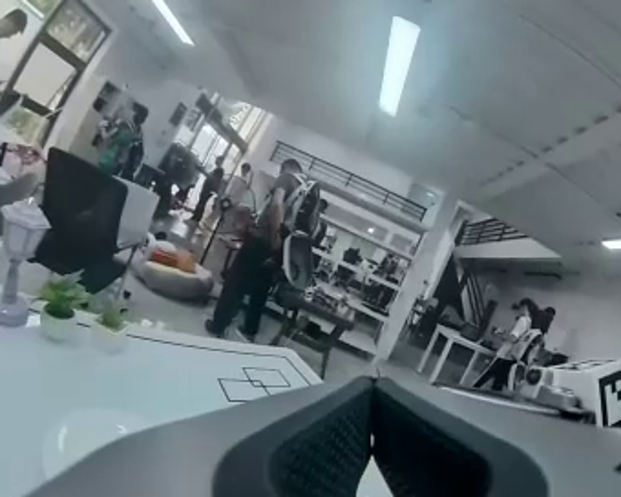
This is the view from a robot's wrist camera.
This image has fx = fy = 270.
Estimate the distance between the camera and the spot at pixel (300, 0). (in feet) Tell me briefly. Around 6.4 ft.
From the camera, how far is the spot at pixel (395, 79) (feet)? Tell me briefly. Roughly 6.2 ft.
Camera-to-spot at pixel (579, 232) range (feet)? Tell me briefly. Somewhere near 8.7 ft.
Which sits further from the lens, the spot at pixel (528, 209) or the spot at pixel (291, 214)? Answer in a sentence. The spot at pixel (528, 209) lies farther out.
Measure the spot at pixel (291, 214) to the spot at pixel (411, 119), straight line. (in feet) Tell me briefly. 6.1 ft
What's the camera's distance to the spot at pixel (411, 119) (feet)? Tell me briefly. About 9.2 ft from the camera.
